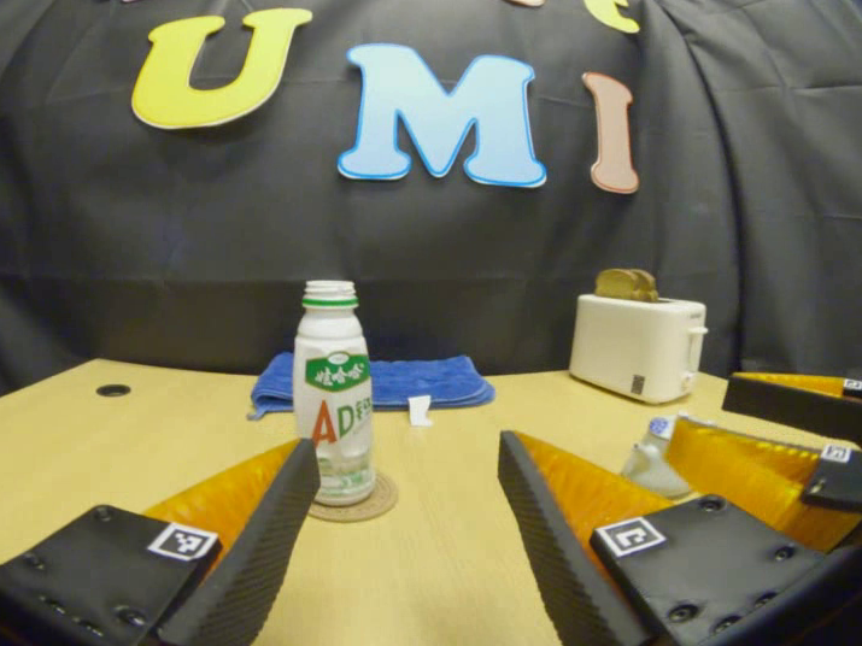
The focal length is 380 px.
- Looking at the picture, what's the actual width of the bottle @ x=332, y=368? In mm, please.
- 56 millimetres.
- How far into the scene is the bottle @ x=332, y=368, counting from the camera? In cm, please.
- 24.8 centimetres.
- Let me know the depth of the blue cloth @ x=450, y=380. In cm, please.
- 58.5 centimetres.
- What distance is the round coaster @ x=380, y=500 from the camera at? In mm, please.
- 287 millimetres.
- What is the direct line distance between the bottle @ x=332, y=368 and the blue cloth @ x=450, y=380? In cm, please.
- 37.7 centimetres.
